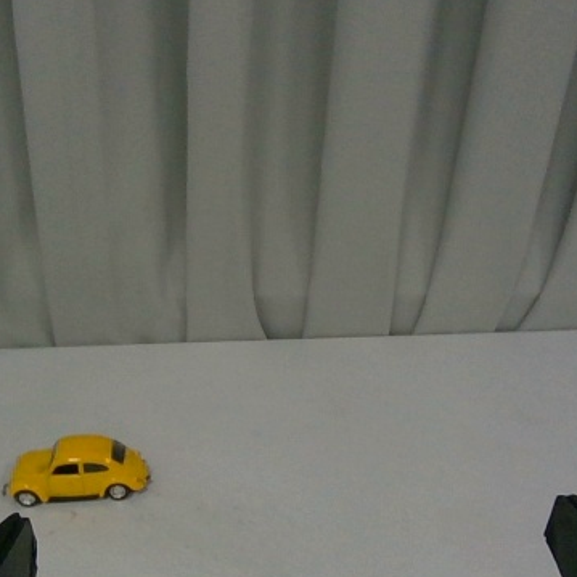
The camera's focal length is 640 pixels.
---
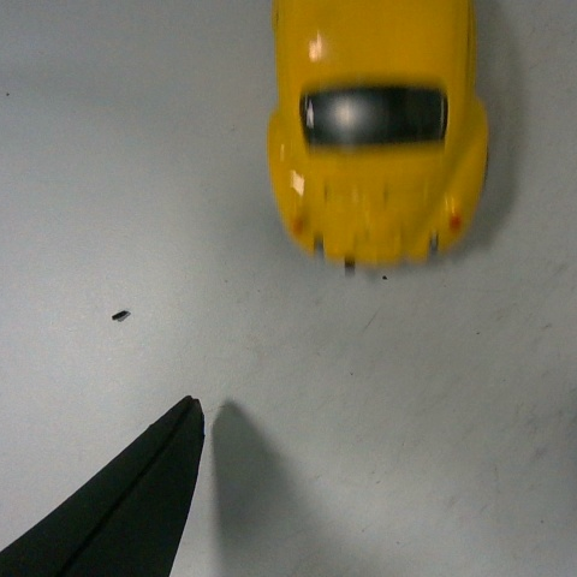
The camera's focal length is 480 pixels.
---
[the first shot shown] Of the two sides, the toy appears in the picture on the left.
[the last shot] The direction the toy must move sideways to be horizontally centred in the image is left.
